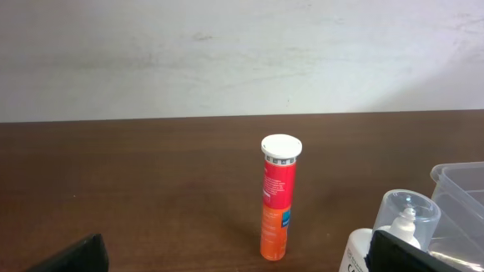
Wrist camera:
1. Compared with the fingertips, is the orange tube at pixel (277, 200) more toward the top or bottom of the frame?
top
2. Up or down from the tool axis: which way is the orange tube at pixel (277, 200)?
down
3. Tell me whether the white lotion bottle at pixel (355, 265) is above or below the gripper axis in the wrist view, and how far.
90 mm down
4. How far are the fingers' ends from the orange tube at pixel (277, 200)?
around 160 mm
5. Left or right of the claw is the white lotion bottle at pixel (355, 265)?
right
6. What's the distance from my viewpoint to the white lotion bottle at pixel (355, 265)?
around 197 mm
